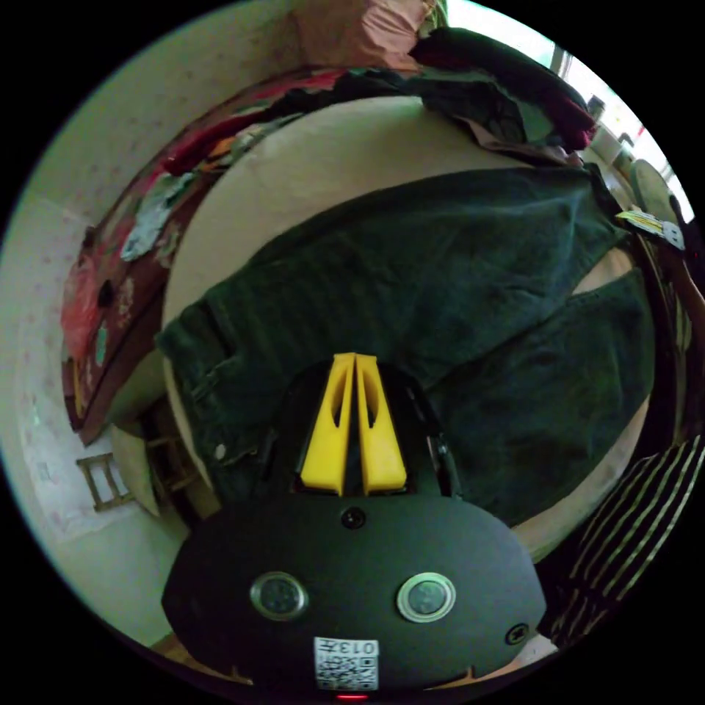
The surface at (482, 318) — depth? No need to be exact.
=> 0.24 metres
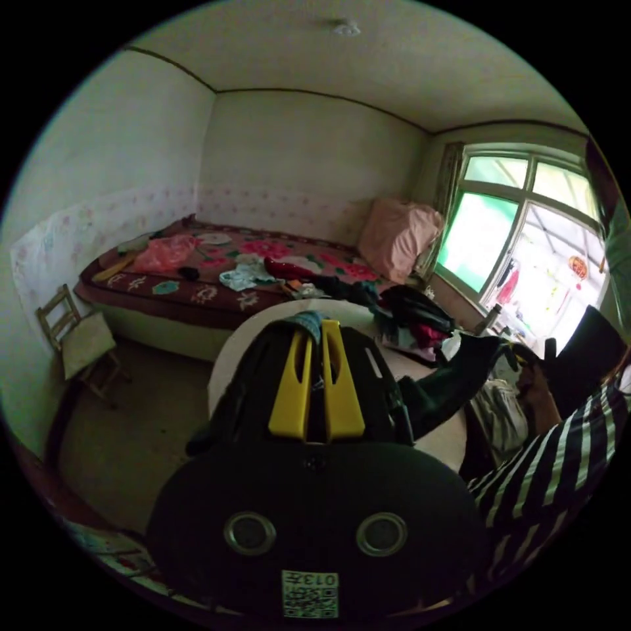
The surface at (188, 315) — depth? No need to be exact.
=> 1.22 metres
